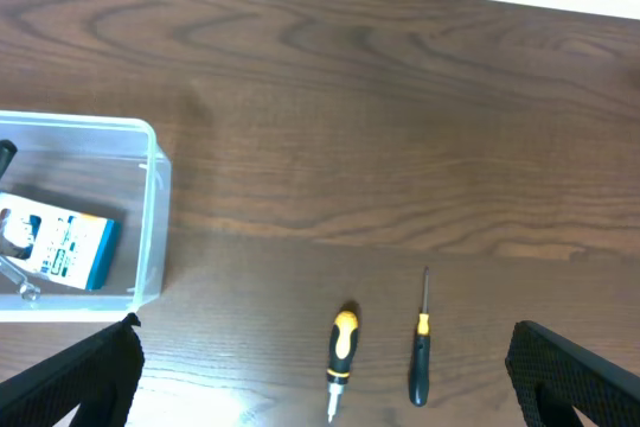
Is the screwdriver seen at (344,336) left or right of the robot hand?
Should be right.

Still short of the screwdriver seen at (344,336) after the jaws advance 0.4 m straight ahead?
No.

